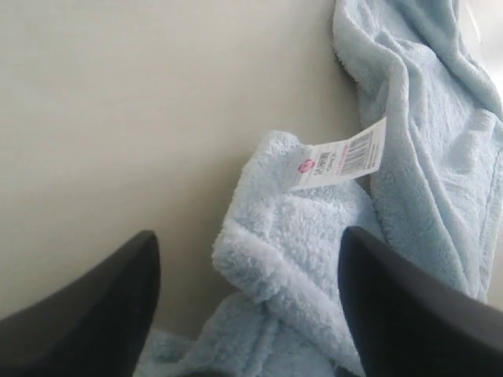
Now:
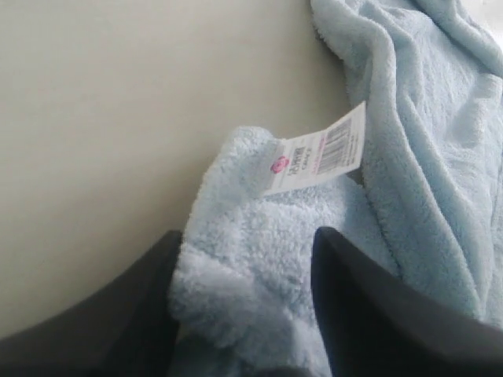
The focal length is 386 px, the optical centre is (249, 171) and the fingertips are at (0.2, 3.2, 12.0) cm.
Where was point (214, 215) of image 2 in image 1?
[253, 200]
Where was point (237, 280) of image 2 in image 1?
[272, 250]
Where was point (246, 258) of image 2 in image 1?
[278, 235]
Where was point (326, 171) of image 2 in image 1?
[348, 173]
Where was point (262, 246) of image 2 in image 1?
[291, 227]
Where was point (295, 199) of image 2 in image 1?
[316, 197]
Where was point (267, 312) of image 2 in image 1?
[296, 279]
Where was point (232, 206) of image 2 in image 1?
[267, 194]
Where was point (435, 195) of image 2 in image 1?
[437, 207]
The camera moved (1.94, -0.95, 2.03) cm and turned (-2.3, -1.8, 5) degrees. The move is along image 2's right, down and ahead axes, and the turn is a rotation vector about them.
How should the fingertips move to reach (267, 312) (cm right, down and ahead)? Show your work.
Same point in image 1: (296, 279)
Lens distortion: small
Without the rotation = (296, 279) rotated by (2.3, 1.8, -5) degrees = (316, 258)
Parallax in y = 258 − 312 = -54 px
Pixels from centre = 258 − 171 = 87 px
Depth = (focal length × move down − pixels from centre × move ahead) ÷ parallax = (386 × (-0.95) − 87 × 2.03) ÷ (-54) = (-366.7 − 176.61) ÷ (-54) = -543.31 ÷ (-54) = 10.1 cm
Right of the camera = (x − centre x) × depth ÷ focal length = (267 − 249) × 10.1 ÷ 386 = 0.5 cm
Down from the camera = (y − centre y) × depth ÷ focal length = (312 − 171) × 10.1 ÷ 386 = 3.7 cm
From the fingertips = (right, down, depth) − fingertips = (0.5, 3.7, 10.1) − (0.2, 3.2, 12.0) = (0.3, 0.5, -1.9) cm
Between the fingers? yes
